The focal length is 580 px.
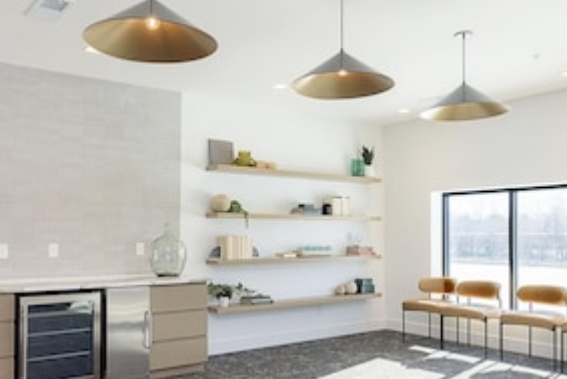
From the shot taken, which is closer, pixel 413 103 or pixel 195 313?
pixel 195 313

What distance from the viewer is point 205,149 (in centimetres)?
653

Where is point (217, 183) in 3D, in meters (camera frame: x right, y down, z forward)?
(-0.78, -0.06, 6.60)

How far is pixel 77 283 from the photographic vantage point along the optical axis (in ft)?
16.4

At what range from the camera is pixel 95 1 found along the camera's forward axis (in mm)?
3886

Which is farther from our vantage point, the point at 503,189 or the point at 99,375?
the point at 503,189

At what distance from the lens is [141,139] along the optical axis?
5977 millimetres

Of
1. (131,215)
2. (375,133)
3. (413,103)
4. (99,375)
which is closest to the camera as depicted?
(99,375)

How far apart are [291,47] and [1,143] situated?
2.71 metres

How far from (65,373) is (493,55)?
14.9ft

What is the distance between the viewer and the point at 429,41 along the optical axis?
4822mm

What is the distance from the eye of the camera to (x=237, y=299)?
6.36m

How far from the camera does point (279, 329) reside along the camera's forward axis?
274 inches

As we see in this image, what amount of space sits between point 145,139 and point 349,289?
11.1 feet

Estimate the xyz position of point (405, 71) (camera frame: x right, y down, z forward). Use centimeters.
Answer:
(112, -110, 561)

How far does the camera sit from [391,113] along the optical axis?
7486 millimetres

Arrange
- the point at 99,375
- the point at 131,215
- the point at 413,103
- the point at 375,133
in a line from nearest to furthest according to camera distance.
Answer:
the point at 99,375 < the point at 131,215 < the point at 413,103 < the point at 375,133

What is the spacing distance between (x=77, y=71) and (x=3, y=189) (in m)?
1.31

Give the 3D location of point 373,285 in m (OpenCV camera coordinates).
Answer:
(1.20, 1.32, 7.95)

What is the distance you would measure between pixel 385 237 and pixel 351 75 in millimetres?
4880

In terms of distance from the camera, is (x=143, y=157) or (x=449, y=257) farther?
(x=449, y=257)

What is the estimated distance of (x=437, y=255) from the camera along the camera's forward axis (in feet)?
25.4

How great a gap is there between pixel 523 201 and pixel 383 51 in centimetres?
308
